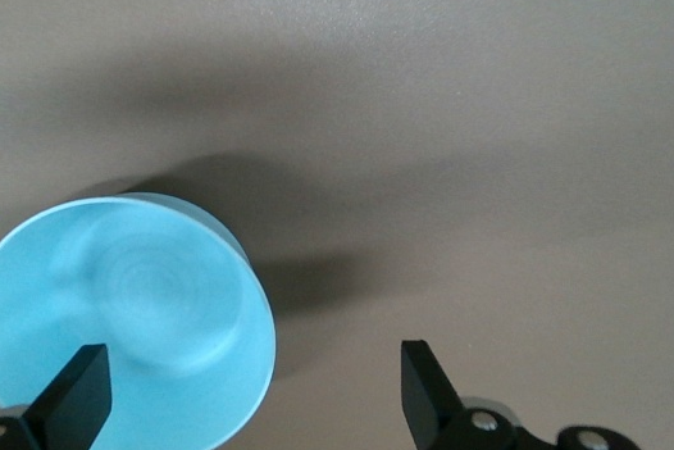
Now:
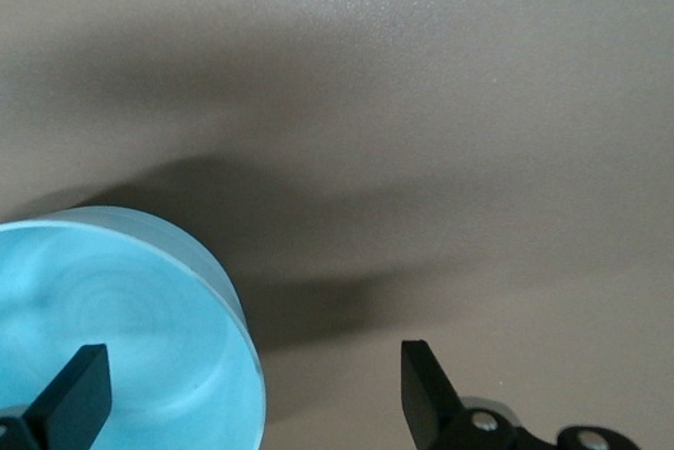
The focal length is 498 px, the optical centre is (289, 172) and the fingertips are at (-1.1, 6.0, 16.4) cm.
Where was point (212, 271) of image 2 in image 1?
[232, 244]
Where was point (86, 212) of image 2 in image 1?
[129, 195]
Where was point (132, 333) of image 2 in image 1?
[163, 300]
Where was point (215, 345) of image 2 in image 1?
[231, 311]
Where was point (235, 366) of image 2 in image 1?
[249, 327]
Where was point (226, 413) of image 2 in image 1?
[238, 369]
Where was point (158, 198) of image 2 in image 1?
[188, 186]
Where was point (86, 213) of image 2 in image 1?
[129, 196]
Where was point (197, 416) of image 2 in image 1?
[214, 371]
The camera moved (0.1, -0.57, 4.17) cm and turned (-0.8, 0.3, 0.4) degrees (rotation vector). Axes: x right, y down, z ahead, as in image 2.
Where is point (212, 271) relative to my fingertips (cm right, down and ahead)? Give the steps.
Match in image 1: (232, 244)
Lens distortion: small
With the camera's turn undone = (232, 244) rotated by (0.8, -0.3, -0.4) degrees = (230, 237)
Disparity in y = 237 - 271 = -34 px
Pixels from centre = 237 - 172 = 65 px
Depth = (focal length × move down - pixels from centre × move ahead) / disparity = (498 × (-0.57) - 65 × 4.17) / (-34) = (-283.86 - 271.05) / (-34) = -554.91 / (-34) = 16.3 cm
Right of the camera = (x - centre x) × depth / focal length = (212 - 289) × 16.3 / 498 = -2.5 cm
Down from the camera = (y - centre y) × depth / focal length = (271 - 172) × 16.3 / 498 = 3.2 cm
Offset = (right, down, depth) - fingertips = (-2.5, 3.2, 16.3) - (-1.1, 6.0, 16.4) = (-1.4, -2.8, -0.1) cm
If I closed now, would that point be between the fingertips? no
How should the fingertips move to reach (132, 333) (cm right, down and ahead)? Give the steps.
Match in image 1: (163, 300)
Lens distortion: small
With the camera's turn undone = (163, 300) rotated by (0.8, -0.3, -0.4) degrees = (162, 294)
Disparity in y = 294 - 333 = -39 px
Pixels from centre = 294 - 172 = 122 px
Depth = (focal length × move down - pixels from centre × move ahead) / disparity = (498 × (-0.57) - 122 × 4.17) / (-39) = (-283.86 - 508.74) / (-39) = -792.6 / (-39) = 20.3 cm
Right of the camera = (x - centre x) × depth / focal length = (132 - 289) × 20.3 / 498 = -6.4 cm
Down from the camera = (y - centre y) × depth / focal length = (333 - 172) × 20.3 / 498 = 6.6 cm
Offset = (right, down, depth) - fingertips = (-6.4, 6.6, 20.3) - (-1.1, 6.0, 16.4) = (-5.3, 0.6, 3.9) cm
If I closed now, would that point be between the fingertips? no
